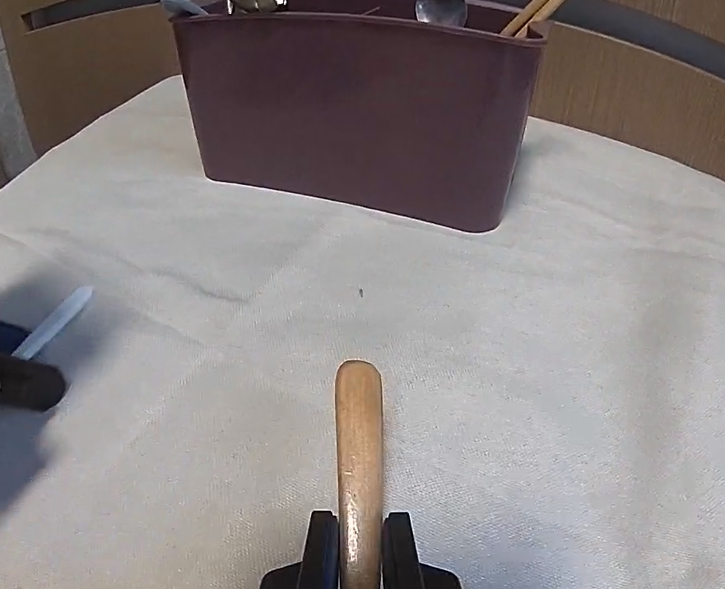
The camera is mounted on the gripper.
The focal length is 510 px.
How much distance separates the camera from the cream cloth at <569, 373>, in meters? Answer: 0.182m.
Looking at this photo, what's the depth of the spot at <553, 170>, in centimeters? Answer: 31.0cm.
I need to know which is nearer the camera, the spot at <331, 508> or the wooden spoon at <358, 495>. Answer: The wooden spoon at <358, 495>.
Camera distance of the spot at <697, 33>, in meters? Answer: 0.283m.
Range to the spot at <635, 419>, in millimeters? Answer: 164mm.
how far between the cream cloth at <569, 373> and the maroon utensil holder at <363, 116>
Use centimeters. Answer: 14.6cm.
